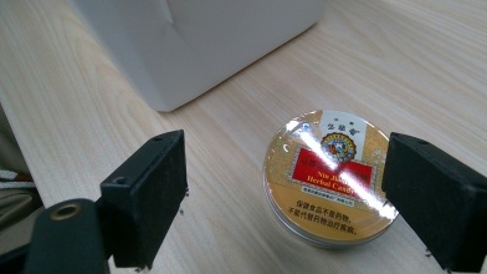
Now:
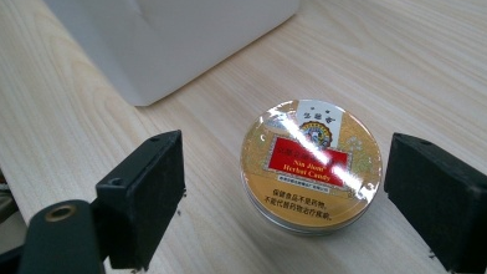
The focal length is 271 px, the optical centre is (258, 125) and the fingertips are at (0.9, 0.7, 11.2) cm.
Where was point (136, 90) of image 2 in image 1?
[158, 95]
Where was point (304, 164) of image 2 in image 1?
[327, 176]
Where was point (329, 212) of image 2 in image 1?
[354, 226]
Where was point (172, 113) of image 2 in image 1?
[193, 120]
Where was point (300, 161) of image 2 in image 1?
[323, 172]
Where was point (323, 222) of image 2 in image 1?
[347, 236]
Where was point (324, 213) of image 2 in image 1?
[349, 227]
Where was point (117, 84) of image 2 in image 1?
[143, 89]
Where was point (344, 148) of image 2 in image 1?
[369, 161]
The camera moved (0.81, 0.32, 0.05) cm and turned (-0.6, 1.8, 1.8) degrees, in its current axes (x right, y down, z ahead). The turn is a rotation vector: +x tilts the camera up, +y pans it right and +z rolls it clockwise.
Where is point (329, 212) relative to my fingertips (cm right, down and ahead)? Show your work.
Match in image 1: (354, 226)
Lens distortion: small
Without the rotation = (354, 226) rotated by (0.6, -1.8, -1.8) degrees = (347, 219)
Parallax in x = 347 - 329 = 18 px
Pixels from centre = 347 - 258 = 89 px
Depth = (focal length · move right - pixels from centre · move ahead) / parallax = (271 · 0.81 - 89 · 0.05) / 18 = (219.51 - 4.45) / 18 = 215.06 / 18 = 11.9 cm
Right of the camera = (x - centre x) · depth / focal length = (329 - 258) · 11.9 / 271 = 3.1 cm
Down from the camera = (y - centre y) · depth / focal length = (212 - 125) · 11.9 / 271 = 3.8 cm
Offset = (right, down, depth) - fingertips = (3.1, 3.8, 11.9) - (0.9, 0.7, 11.2) = (2.2, 3.1, 0.7) cm
Would closing now pinch that exact spot? no
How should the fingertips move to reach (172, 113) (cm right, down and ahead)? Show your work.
Match in image 1: (193, 120)
Lens distortion: small
Without the rotation = (193, 120) rotated by (0.6, -1.8, -1.8) degrees = (184, 119)
Parallax in x = 184 - 172 = 12 px
Pixels from centre = 184 - 258 = -74 px
Depth = (focal length · move right - pixels from centre · move ahead) / parallax = (271 · 0.81 - (-74) · 0.05) / 12 = (219.51 - (-3.7)) / 12 = 223.21 / 12 = 18.6 cm
Right of the camera = (x - centre x) · depth / focal length = (172 - 258) · 18.6 / 271 = -5.9 cm
Down from the camera = (y - centre y) · depth / focal length = (113 - 125) · 18.6 / 271 = -0.8 cm
Offset = (right, down, depth) - fingertips = (-5.9, -0.8, 18.6) - (0.9, 0.7, 11.2) = (-6.8, -1.5, 7.4) cm
Would closing now pinch that exact spot? no
